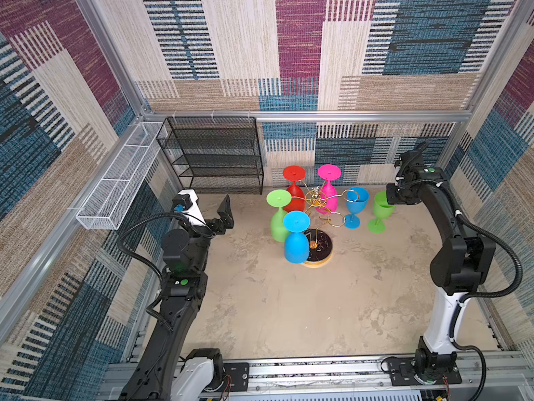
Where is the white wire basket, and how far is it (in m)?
(102, 212), 0.702 m
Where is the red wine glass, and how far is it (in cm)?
(294, 173), 84.9 cm
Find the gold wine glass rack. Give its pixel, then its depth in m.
(320, 241), 1.030 m
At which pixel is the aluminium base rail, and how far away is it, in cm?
(314, 383), 74.2 cm
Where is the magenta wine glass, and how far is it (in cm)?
(328, 172), 85.1 cm
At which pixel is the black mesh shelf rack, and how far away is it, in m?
(215, 155), 1.118 m
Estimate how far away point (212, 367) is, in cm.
64.4
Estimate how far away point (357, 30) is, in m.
0.76
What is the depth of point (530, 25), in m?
0.72
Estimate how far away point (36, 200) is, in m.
0.57
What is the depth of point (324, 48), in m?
0.80
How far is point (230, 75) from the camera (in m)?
0.85
